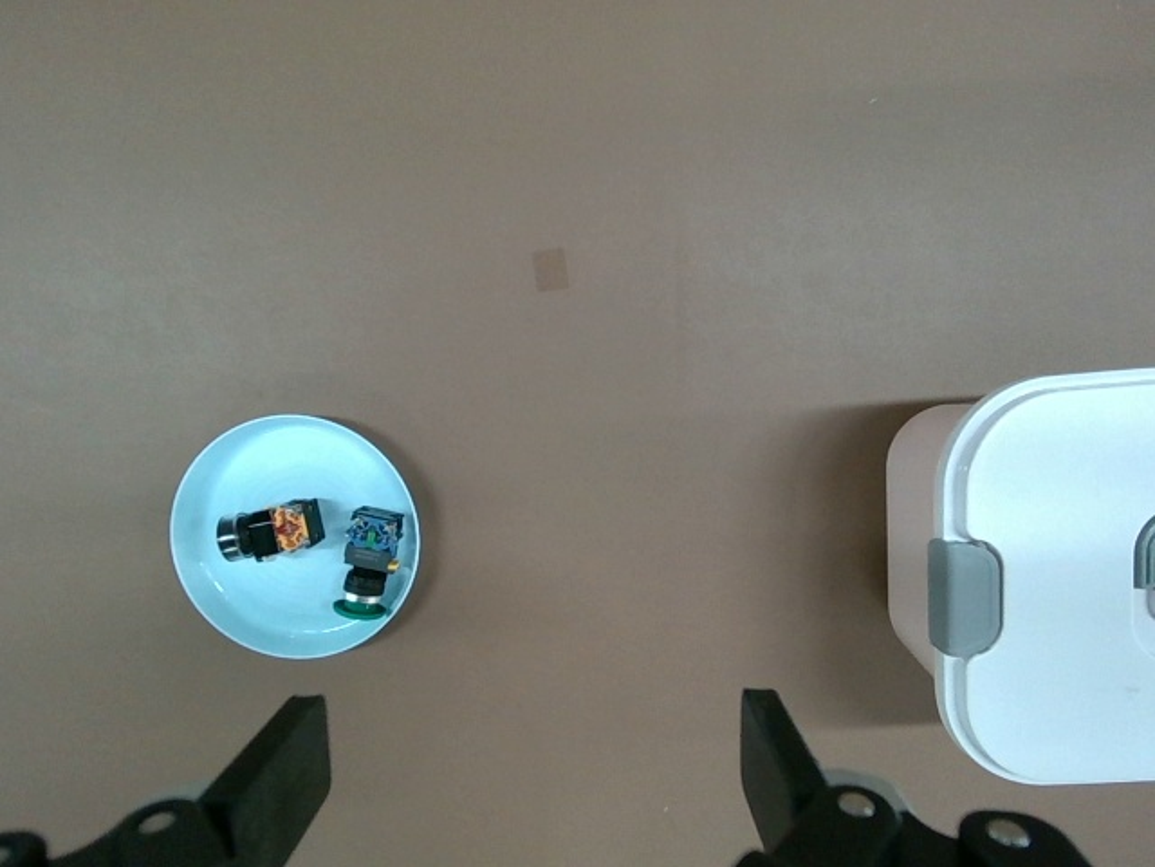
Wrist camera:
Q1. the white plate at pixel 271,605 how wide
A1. 18.7 centimetres.

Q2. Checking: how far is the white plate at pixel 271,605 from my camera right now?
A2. 54.1 centimetres.

